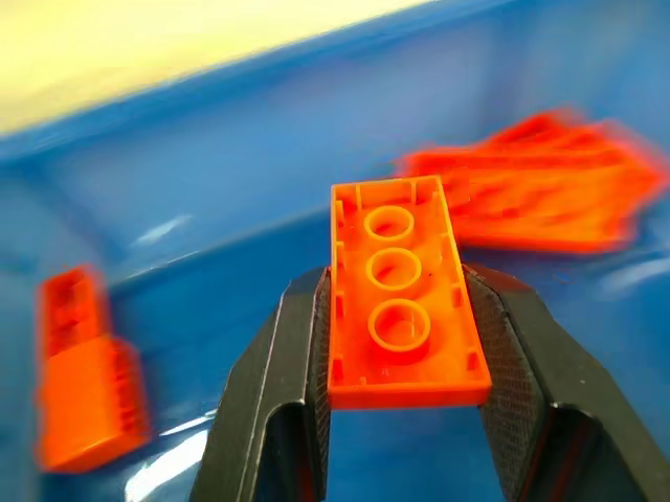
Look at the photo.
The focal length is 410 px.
estimated depth of the flat orange brick at [403, 294] (m): 0.089
the spot at pixel [350, 325] z distance from camera (m): 0.085
3D dist the flat orange brick at [403, 294] to the spot at pixel [512, 365] (m): 0.028
the spot at pixel [341, 207] ↔ the spot at pixel [332, 36] distance (m): 0.054
3D distance between the spot at pixel [344, 46] and the spot at pixel [540, 139] (m): 0.079
distance between the spot at pixel [350, 325] and the spot at pixel [579, 201] (m): 0.096
the spot at pixel [512, 365] depth estimate (m): 0.066
